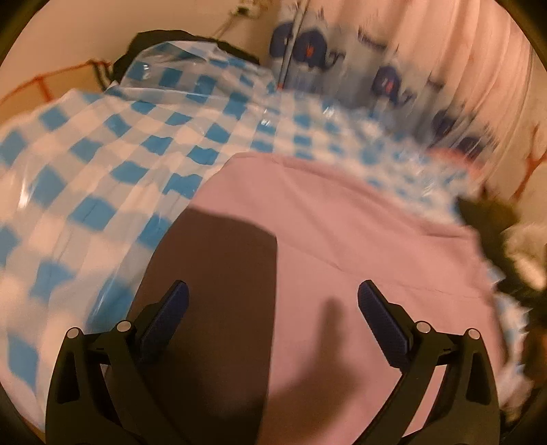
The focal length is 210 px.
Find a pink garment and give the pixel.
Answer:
[342,246]

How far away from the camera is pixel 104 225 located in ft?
0.64

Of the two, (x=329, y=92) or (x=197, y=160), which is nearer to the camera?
(x=197, y=160)

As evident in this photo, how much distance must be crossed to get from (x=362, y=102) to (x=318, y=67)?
0.29 meters

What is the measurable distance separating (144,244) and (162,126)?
33.2 centimetres

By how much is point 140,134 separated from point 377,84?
101.2 cm

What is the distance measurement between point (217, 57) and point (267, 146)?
34.9 centimetres

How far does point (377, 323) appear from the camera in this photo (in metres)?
0.09

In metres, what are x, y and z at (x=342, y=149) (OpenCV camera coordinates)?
(0.231, -0.241, 0.633)

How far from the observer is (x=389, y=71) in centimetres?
70.8

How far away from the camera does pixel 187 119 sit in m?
0.44

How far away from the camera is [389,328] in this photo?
0.07m

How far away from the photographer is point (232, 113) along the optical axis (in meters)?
0.53

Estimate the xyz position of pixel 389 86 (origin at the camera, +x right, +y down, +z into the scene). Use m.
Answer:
(0.577, -0.672, 0.756)

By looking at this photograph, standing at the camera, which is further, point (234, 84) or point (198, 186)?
point (234, 84)

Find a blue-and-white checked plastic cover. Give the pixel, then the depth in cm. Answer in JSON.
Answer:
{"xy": [102, 154], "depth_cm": 26.2}

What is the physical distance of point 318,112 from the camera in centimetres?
65.4

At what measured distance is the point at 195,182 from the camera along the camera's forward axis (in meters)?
0.32

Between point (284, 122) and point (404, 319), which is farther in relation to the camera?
point (284, 122)
